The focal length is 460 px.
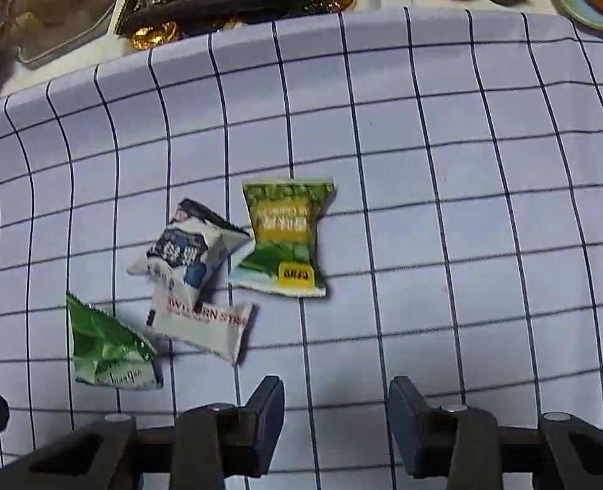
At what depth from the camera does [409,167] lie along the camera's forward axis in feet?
0.885

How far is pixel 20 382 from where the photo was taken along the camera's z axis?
0.292m

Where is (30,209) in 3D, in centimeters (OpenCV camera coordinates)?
(-21.3, -3.1, 32.5)

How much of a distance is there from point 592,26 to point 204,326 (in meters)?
0.323

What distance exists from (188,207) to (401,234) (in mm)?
126

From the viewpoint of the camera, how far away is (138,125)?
1.014ft

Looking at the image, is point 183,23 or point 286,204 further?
point 183,23

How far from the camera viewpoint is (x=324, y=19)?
0.270 metres

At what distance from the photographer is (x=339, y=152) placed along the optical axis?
281mm

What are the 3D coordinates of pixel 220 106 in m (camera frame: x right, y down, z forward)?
(-0.055, -0.092, 0.301)

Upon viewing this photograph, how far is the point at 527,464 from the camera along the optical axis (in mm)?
77

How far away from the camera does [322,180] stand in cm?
26.7

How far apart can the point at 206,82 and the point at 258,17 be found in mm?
64

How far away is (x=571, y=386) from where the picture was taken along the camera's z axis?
0.718ft

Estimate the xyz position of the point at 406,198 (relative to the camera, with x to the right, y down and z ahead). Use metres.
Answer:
(0.060, -0.027, 0.265)

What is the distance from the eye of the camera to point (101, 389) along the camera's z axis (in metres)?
0.277

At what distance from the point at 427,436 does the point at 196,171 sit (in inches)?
9.74

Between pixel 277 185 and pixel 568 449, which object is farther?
pixel 277 185

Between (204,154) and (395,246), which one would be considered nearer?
(395,246)

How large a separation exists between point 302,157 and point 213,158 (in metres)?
0.059

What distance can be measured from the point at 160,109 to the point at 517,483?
0.314m

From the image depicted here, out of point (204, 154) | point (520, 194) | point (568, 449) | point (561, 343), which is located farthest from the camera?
point (204, 154)

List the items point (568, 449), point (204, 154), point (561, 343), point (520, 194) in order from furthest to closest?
point (204, 154) → point (520, 194) → point (561, 343) → point (568, 449)
